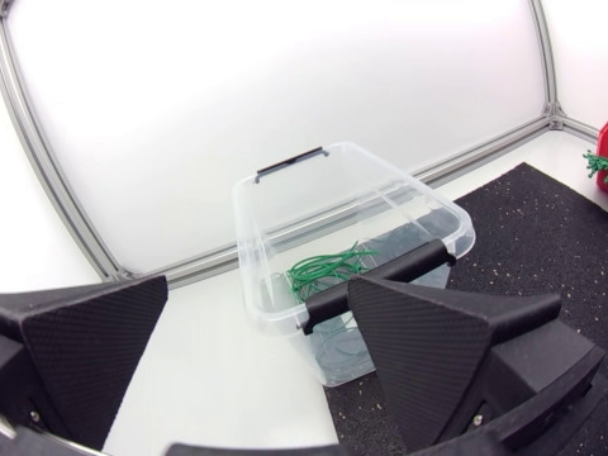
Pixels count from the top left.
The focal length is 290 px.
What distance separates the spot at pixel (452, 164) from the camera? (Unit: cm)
That's 58.5cm.
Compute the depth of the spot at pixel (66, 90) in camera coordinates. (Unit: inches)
Roughly 13.7in.
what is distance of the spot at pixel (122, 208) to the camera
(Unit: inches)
Estimated at 19.3in.
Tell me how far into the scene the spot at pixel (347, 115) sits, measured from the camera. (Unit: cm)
Depth: 51.7cm.
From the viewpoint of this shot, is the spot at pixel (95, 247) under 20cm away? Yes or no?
no
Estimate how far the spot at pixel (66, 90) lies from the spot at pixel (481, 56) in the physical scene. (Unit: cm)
Straight line: 92.2cm.
